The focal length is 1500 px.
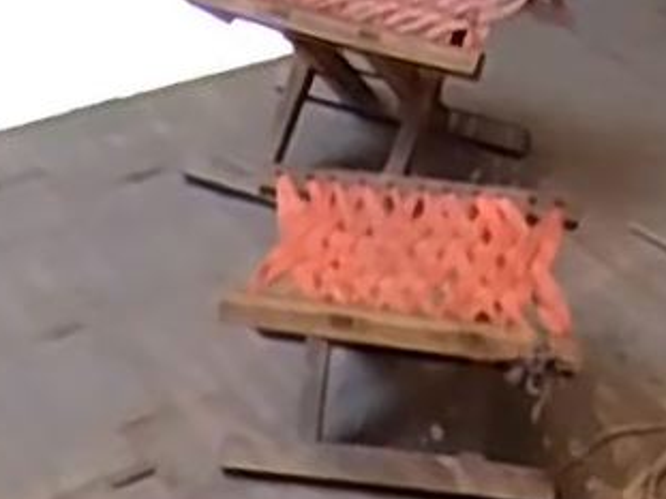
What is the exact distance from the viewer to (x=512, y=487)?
1285mm

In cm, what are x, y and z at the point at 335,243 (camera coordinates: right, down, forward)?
(0.2, -0.6, 129.1)

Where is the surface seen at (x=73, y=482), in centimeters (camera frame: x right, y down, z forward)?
(-22.1, 19.9, 128.8)

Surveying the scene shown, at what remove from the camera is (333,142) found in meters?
1.781

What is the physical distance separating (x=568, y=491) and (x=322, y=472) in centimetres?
21.1

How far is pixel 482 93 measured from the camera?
186.2 cm

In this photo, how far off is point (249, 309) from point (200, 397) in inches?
7.72

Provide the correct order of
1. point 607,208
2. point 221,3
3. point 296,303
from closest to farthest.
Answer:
point 296,303 < point 221,3 < point 607,208

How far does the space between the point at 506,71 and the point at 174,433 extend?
77.4 cm

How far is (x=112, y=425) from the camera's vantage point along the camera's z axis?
1334mm

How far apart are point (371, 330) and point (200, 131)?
2.123ft

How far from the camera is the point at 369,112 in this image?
181.7 centimetres

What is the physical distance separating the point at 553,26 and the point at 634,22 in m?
0.168

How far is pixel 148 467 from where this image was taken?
4.282 feet

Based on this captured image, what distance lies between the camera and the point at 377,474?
1289 millimetres

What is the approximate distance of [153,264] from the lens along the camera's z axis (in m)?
1.551

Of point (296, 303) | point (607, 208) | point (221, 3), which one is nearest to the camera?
point (296, 303)

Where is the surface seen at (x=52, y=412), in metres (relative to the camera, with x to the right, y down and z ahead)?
(-0.250, 0.145, 1.343)

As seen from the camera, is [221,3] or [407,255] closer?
[407,255]

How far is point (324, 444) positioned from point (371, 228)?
0.192 m

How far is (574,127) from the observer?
6.007ft

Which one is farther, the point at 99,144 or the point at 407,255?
the point at 99,144

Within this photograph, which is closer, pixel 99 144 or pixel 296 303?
pixel 296 303
